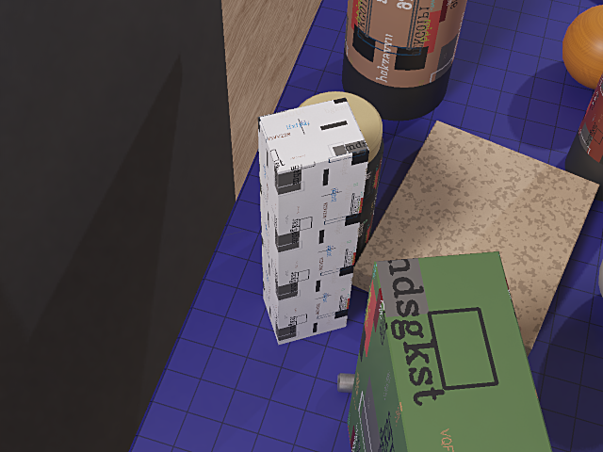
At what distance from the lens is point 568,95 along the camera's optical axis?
0.748 m

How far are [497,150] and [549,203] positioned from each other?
5.9cm

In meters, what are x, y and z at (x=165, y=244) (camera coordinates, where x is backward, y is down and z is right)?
(-1.139, 0.023, -0.172)

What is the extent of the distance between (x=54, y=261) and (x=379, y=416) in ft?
1.512

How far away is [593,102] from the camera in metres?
0.642

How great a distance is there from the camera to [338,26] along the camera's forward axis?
0.786 metres

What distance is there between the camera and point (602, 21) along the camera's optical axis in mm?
707

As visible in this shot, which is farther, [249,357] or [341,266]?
[249,357]

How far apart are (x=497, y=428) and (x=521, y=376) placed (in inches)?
1.07

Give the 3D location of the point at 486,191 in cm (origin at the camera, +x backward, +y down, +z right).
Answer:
(-66.4, -2.5, 13.6)

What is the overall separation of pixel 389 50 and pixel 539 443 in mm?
368

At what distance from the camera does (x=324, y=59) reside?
2.508ft

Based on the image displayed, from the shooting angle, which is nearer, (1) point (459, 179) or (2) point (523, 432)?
(2) point (523, 432)

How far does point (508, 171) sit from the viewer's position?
0.674 m

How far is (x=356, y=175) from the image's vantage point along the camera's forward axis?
18.74 inches

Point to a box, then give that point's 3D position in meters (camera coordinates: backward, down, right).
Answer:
(485, 214), at (-0.653, -0.009, 0.133)

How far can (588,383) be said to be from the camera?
1.988 feet

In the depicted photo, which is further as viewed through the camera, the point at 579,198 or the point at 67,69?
the point at 67,69
